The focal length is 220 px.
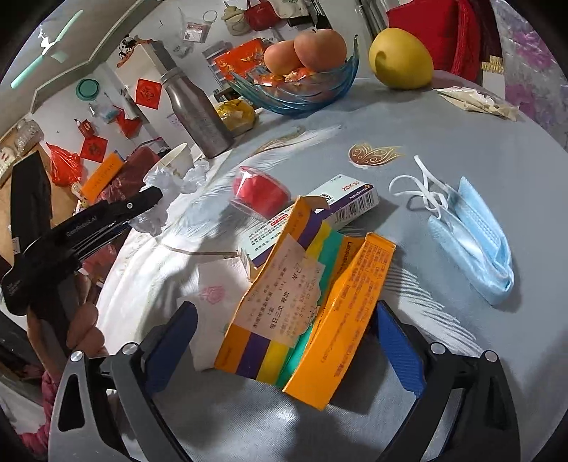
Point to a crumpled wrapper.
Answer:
(476, 100)

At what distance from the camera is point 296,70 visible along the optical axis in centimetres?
28.3

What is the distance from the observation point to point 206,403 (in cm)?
11.0

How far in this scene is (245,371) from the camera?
0.318ft

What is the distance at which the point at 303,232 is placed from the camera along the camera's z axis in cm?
11.9

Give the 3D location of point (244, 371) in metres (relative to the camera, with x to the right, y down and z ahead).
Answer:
(-0.021, 0.067, 0.097)

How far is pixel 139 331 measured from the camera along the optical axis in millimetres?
174

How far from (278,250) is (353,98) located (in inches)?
13.05

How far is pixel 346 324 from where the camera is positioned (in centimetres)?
9.4

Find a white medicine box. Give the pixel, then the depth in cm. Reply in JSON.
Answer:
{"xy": [341, 203], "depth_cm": 13.7}

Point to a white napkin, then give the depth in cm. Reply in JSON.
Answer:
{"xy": [217, 284], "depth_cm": 16.6}

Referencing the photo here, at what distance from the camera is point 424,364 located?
2.26 inches

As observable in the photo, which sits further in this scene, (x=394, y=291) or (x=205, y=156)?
(x=205, y=156)

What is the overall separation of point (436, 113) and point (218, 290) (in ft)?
1.076

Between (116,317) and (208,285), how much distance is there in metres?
0.170

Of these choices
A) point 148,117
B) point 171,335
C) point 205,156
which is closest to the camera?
point 171,335

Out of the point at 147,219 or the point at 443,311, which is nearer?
the point at 443,311

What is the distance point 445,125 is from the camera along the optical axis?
0.176 meters

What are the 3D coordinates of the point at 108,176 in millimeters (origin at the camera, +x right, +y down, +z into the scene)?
(-1243, -461, 1108)

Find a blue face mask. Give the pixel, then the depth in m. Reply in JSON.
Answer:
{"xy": [469, 238], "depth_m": 0.086}

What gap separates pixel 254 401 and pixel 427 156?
23.8 cm
